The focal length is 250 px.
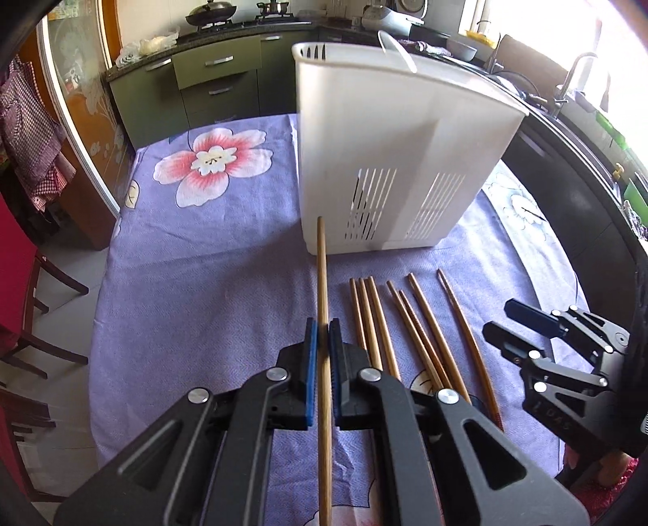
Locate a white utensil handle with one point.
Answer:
(395, 48)

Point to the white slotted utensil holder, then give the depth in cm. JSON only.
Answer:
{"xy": [389, 162], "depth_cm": 13.0}

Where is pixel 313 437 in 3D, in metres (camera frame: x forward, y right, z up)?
(0.142, -0.006, -0.119)

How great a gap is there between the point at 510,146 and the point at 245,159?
0.743 metres

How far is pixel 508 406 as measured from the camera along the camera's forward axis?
0.149 meters

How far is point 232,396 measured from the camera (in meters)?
0.072

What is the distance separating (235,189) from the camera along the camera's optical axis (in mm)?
256

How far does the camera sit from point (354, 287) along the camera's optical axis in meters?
0.199

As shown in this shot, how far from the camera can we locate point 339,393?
2.92 inches

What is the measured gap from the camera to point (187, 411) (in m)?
0.058

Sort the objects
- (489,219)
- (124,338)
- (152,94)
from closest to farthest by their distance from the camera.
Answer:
(124,338), (489,219), (152,94)

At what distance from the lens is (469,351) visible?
17.7cm

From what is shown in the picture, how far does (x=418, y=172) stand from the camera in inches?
5.45

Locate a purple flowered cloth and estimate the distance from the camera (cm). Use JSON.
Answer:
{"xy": [195, 251], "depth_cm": 21.2}

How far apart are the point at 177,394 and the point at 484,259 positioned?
31.5cm

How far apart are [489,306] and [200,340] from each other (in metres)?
0.259

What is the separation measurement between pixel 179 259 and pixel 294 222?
0.383ft

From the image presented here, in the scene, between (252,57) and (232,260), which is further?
(252,57)

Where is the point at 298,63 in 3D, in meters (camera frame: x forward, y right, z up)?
(0.082, -0.010, 0.088)

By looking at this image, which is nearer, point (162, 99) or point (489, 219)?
point (489, 219)
